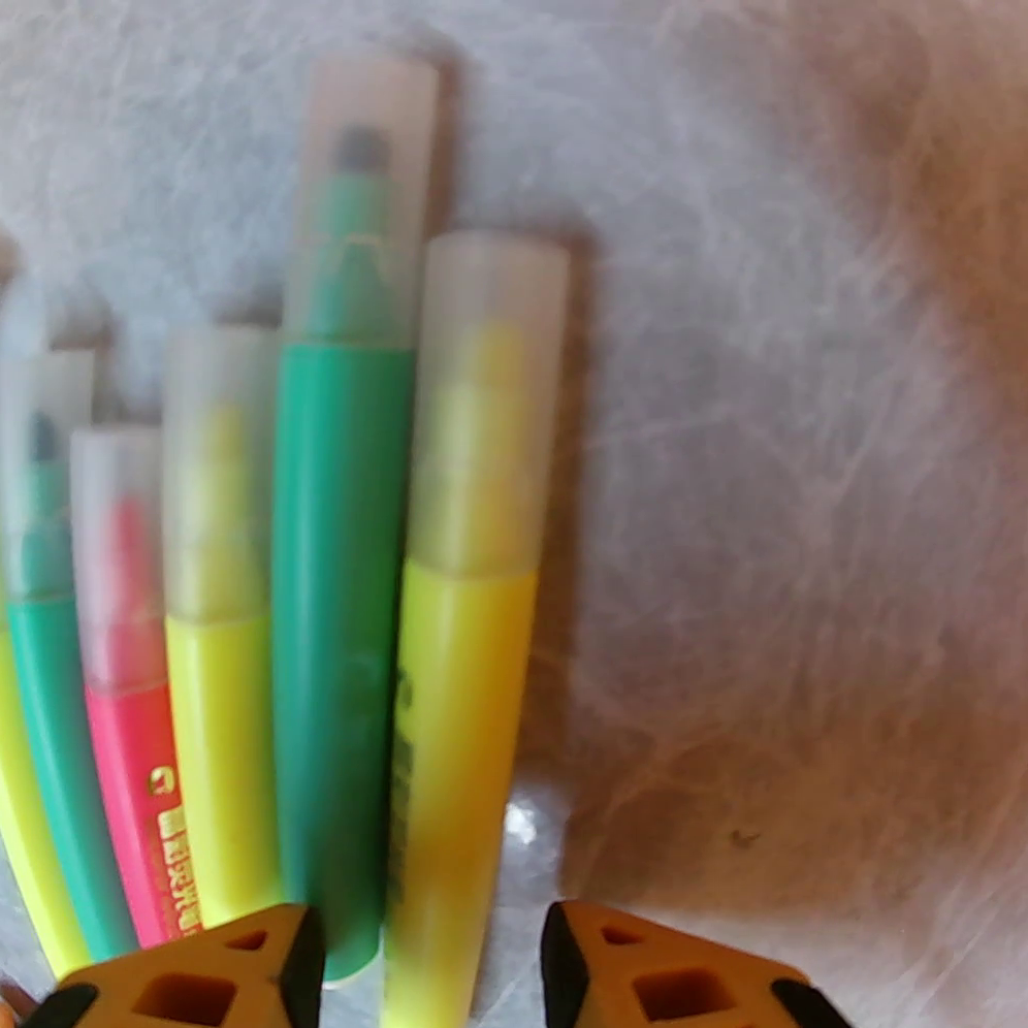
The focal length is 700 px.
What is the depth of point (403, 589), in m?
0.081
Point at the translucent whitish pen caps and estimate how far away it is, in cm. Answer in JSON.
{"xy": [496, 403], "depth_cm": 7.1}
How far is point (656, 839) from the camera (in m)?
0.091
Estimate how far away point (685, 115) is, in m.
0.065
